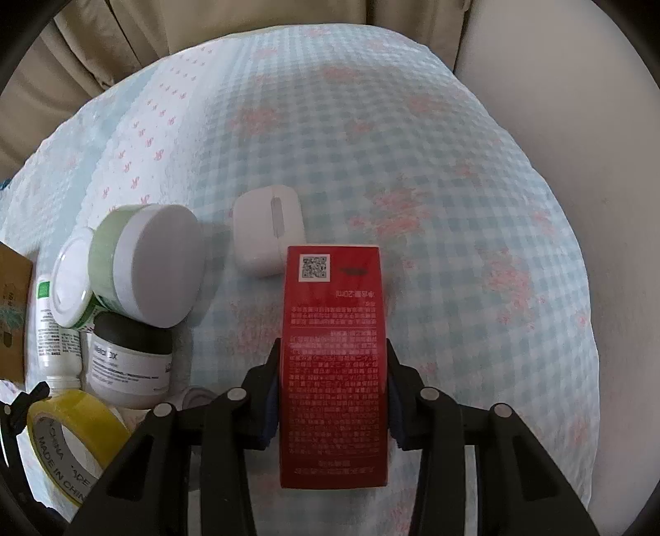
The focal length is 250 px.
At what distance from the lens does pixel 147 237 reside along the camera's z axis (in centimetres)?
9.7

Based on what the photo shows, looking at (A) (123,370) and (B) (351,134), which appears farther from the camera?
(B) (351,134)

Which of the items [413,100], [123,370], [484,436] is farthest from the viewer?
[413,100]

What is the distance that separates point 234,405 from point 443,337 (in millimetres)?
115

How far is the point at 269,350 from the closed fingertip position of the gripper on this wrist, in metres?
0.034

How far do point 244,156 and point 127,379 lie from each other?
0.179 metres

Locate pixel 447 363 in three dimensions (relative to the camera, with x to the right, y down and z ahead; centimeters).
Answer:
(6.7, 4.7, 12.8)

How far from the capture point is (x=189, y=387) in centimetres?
11.7

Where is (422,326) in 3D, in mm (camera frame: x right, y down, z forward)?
(53, 26, 135)

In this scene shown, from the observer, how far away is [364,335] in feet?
0.308

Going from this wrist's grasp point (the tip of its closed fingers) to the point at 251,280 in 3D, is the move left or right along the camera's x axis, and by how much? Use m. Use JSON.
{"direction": "left", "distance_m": 0.048}

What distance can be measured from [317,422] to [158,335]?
9.9 centimetres

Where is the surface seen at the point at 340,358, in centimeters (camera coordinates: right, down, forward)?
(0.4, 2.9, 9.0)

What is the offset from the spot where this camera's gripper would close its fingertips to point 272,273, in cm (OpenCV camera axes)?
(-3.4, -4.1, 1.4)

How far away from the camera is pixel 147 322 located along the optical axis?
0.341 feet

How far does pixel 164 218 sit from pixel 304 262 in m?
0.077

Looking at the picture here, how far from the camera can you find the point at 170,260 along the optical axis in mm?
113

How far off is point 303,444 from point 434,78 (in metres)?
0.402

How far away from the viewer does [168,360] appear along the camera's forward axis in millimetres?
121

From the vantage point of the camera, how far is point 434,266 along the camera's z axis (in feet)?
0.484

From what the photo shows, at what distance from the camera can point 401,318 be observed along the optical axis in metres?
0.137

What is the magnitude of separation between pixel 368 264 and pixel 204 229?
0.396 feet

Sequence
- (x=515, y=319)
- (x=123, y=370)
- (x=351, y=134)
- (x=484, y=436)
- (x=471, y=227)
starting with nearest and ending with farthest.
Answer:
(x=484, y=436), (x=123, y=370), (x=515, y=319), (x=471, y=227), (x=351, y=134)

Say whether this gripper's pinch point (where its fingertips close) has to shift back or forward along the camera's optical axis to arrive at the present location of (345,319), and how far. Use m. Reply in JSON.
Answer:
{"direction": "back", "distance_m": 0.034}

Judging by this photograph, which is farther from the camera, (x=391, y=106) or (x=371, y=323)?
(x=391, y=106)

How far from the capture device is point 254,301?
0.466 ft
